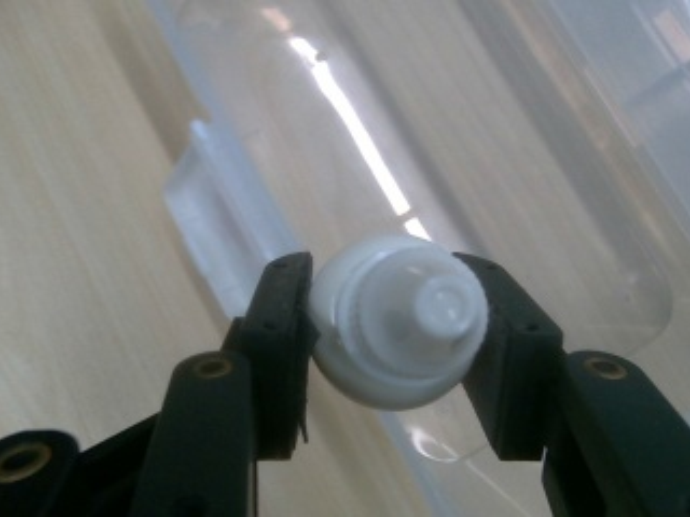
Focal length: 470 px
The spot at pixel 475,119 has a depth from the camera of 0.276 m.
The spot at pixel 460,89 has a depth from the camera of 0.278 m.
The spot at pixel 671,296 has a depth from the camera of 0.271 m.
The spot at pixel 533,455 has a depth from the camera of 0.079 m.
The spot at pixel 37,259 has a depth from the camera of 0.252 m.
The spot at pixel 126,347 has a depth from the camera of 0.248 m.
